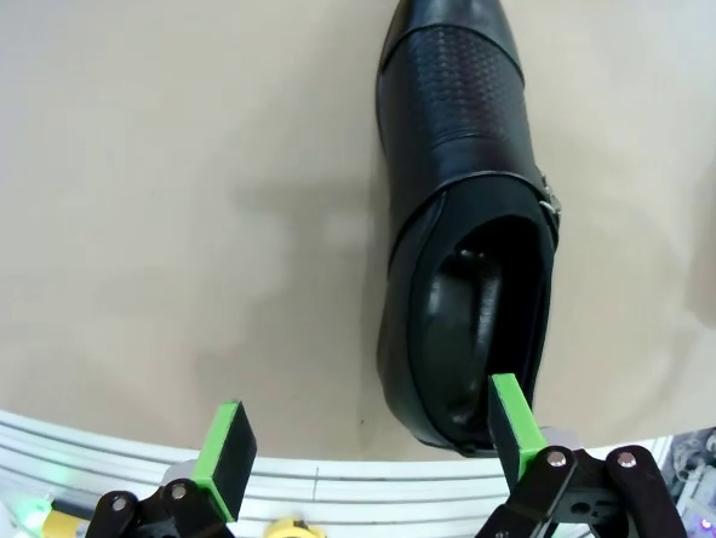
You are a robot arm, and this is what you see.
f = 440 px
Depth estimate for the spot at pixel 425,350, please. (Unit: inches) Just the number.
6.7
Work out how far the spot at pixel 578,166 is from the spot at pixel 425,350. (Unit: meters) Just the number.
0.189
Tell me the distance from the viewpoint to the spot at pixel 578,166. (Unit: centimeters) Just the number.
27.1
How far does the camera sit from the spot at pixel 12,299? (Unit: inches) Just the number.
8.2
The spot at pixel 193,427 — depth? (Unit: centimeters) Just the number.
24.1
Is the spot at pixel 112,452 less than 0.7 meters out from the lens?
yes
